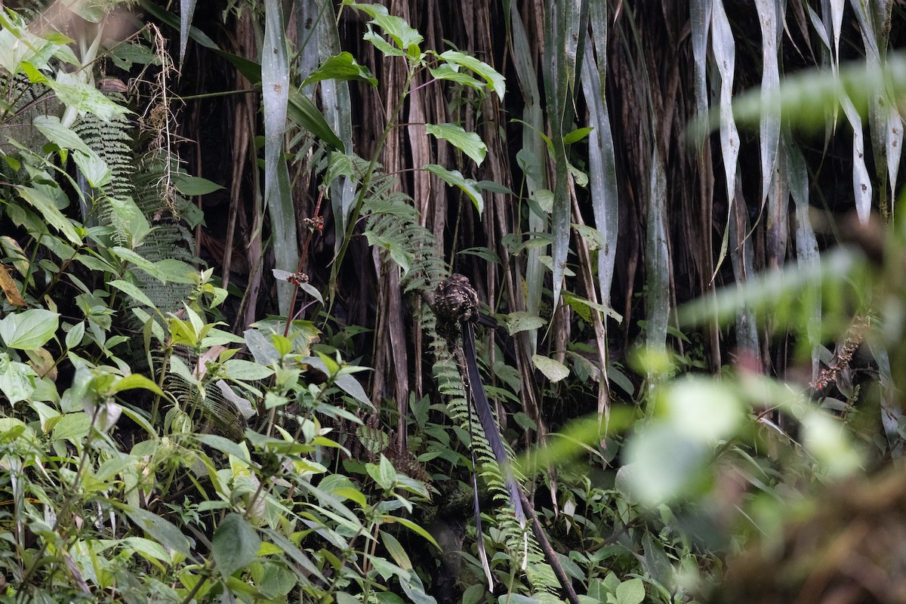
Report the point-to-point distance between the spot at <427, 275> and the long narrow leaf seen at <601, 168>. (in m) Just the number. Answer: 0.38
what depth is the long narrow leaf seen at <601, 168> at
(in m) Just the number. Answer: 1.97
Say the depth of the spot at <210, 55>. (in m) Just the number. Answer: 2.12
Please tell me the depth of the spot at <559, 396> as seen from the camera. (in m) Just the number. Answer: 2.30
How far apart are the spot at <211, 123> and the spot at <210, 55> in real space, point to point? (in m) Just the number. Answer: 0.13
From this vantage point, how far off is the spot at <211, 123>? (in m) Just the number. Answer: 2.15
